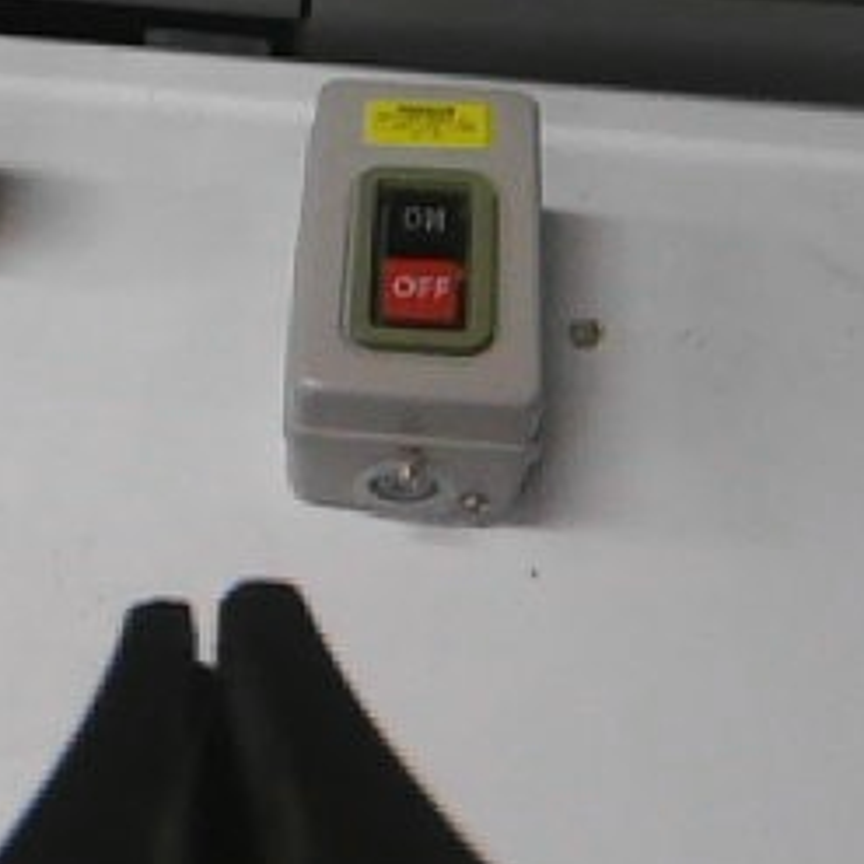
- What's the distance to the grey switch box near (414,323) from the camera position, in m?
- about 0.389 m
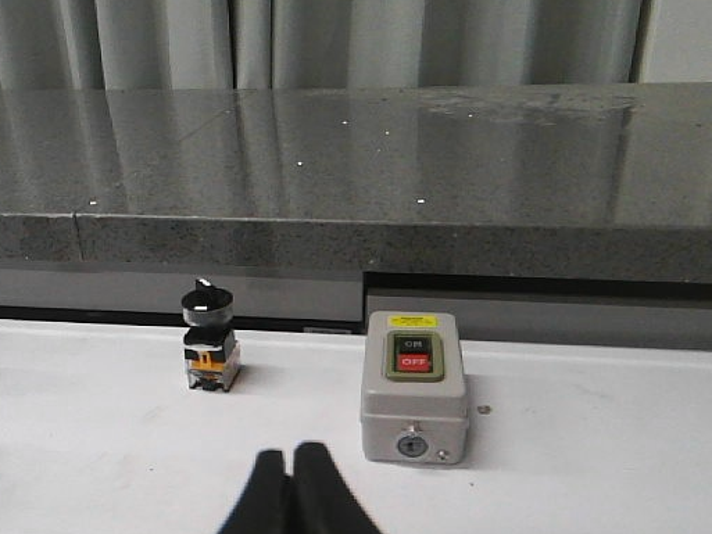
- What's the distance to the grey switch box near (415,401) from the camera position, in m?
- about 0.372 m
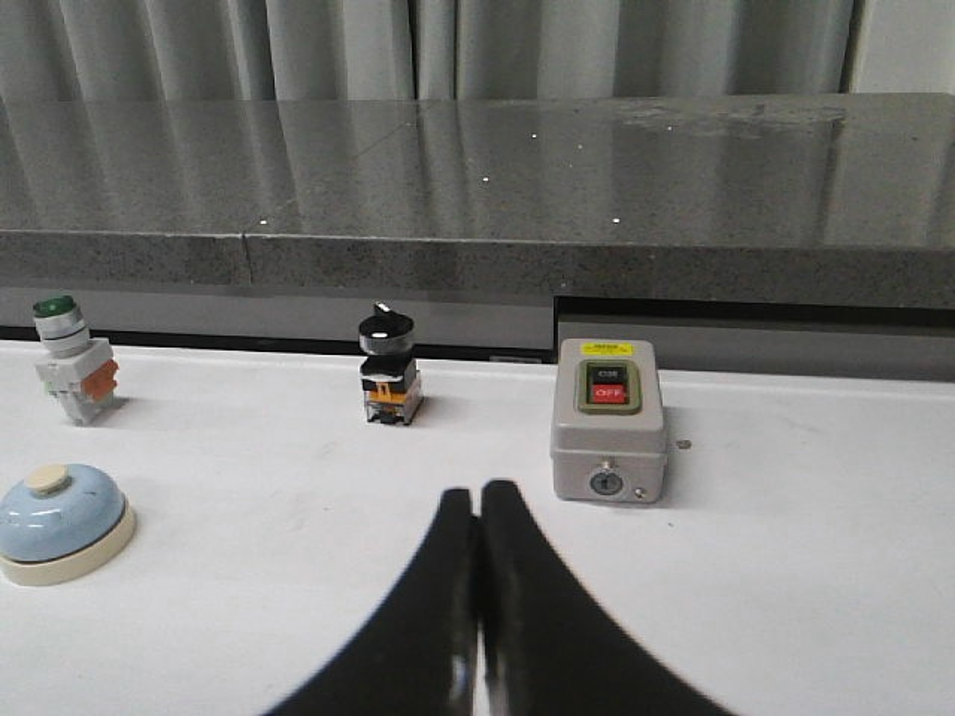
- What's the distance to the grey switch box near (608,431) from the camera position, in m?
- about 0.372 m
